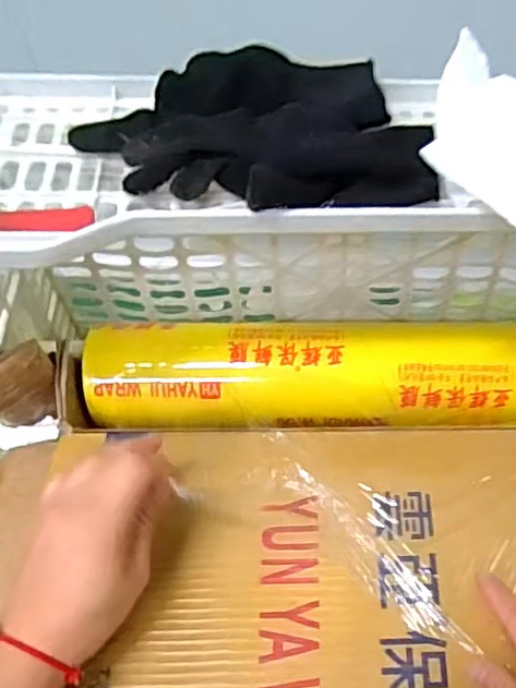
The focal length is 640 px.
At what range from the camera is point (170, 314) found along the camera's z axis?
60.7cm

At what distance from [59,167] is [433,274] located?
0.298 m

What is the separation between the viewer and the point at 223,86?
1.424 ft

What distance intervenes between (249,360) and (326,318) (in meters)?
0.118

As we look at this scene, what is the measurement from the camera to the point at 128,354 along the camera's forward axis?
53.2 centimetres

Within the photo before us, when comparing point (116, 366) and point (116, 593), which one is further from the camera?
point (116, 366)

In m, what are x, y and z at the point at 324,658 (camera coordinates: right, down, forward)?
(0.038, 0.189, 0.361)

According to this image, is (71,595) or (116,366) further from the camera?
(116,366)

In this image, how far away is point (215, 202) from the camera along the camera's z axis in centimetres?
41.6

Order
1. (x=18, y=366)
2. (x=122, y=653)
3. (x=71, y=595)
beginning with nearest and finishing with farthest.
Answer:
(x=71, y=595)
(x=122, y=653)
(x=18, y=366)

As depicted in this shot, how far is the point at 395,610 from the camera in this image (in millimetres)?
375

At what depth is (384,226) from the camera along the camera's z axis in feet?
1.298

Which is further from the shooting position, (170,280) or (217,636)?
(170,280)

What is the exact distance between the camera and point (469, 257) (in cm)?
54.0

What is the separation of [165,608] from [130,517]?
0.085 metres

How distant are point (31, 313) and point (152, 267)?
3.95 inches

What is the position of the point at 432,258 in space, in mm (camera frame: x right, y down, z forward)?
(148, -71, 547)

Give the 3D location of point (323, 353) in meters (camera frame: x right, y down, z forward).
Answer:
(0.052, 0.009, 0.511)

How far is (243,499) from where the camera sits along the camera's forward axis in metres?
0.426

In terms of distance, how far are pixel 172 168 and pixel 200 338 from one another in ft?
0.515

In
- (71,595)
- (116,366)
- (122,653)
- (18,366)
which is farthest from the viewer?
(116,366)

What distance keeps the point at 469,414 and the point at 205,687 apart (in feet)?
0.938

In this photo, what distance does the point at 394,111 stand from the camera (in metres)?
0.473
